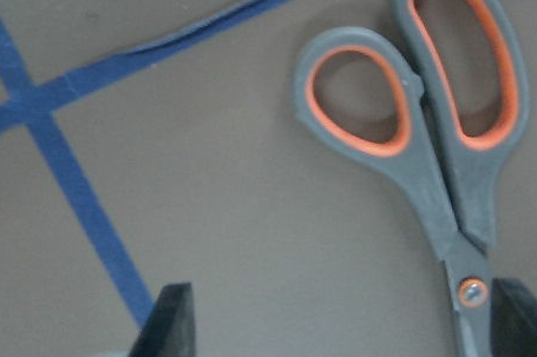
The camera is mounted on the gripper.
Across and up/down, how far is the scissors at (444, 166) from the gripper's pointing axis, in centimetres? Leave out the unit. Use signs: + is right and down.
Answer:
[4.0, -3.1]
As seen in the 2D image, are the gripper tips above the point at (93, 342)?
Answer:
yes
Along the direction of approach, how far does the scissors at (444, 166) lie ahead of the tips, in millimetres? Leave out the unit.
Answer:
39
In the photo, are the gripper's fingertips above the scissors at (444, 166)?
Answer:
no
